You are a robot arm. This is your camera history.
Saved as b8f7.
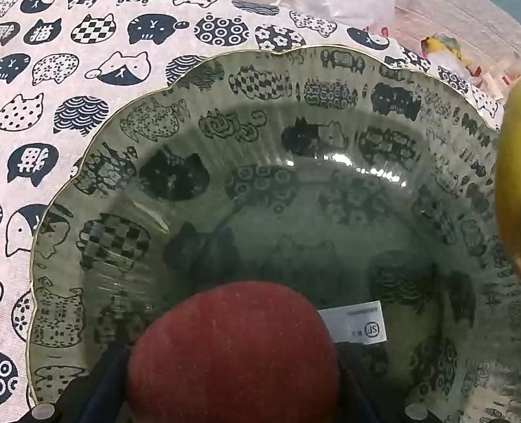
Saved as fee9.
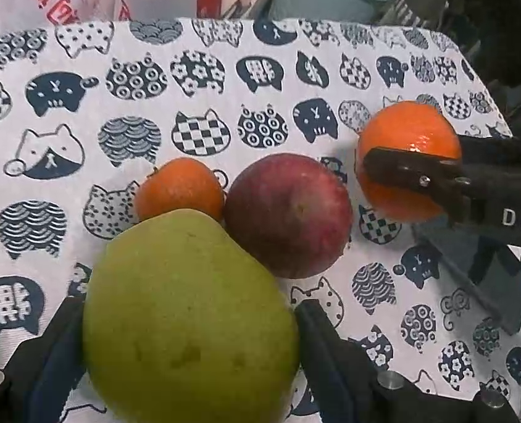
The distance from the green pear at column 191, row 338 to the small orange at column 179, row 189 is 11.5cm.
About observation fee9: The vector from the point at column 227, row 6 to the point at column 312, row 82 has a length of 52.6cm.
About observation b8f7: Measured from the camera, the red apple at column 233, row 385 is 7.2cm away.
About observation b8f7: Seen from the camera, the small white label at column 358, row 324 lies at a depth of 14.3cm.
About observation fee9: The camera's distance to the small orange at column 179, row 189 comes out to 18.5cm.
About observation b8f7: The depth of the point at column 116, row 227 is 16.2cm.
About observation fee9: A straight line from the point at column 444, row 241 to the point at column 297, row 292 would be 14.2cm long.
